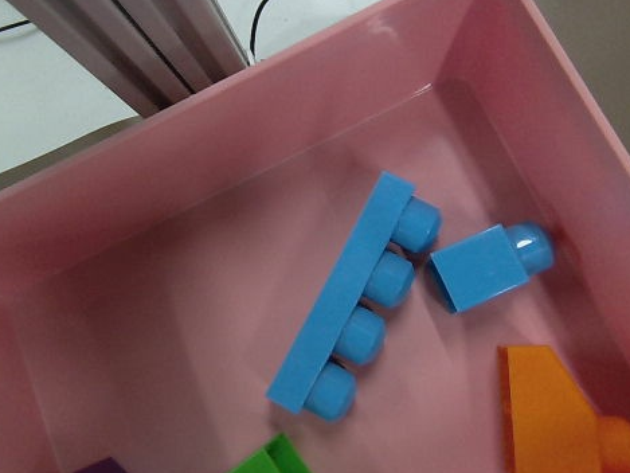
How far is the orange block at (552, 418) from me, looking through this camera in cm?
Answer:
29.0
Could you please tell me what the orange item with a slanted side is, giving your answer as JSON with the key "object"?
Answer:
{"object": "toy building block"}
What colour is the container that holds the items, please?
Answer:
The container is pink.
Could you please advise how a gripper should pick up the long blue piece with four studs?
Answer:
Please grip it gently across its narrow width near the middle, so that it stays balanced when lifted.
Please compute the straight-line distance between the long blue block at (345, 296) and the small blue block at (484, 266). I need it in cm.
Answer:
6.9
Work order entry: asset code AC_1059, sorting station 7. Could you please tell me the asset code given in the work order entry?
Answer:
The asset code is AC_1059.
